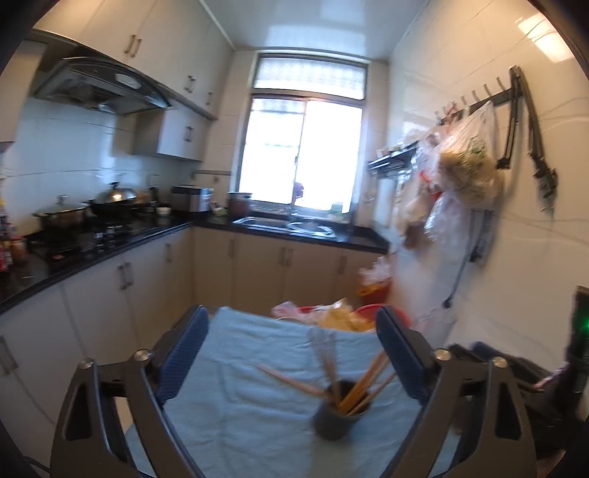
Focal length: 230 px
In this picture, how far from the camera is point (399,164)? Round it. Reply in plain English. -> Measured from the camera, point (399,164) is 1.3 m away.
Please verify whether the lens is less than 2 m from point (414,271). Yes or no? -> Yes
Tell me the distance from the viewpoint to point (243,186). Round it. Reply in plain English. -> The depth of point (243,186) is 2.2 m.
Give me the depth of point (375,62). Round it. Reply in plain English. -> The distance from the camera to point (375,62) is 1.6 m.
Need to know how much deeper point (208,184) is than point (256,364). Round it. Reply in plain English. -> Point (208,184) is more remote from the camera than point (256,364) by 1.6 m.
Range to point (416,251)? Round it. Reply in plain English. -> Point (416,251) appears at a camera distance of 1.1 m.
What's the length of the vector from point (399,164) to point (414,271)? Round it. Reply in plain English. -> The segment joining point (399,164) and point (414,271) has a length of 0.8 m.
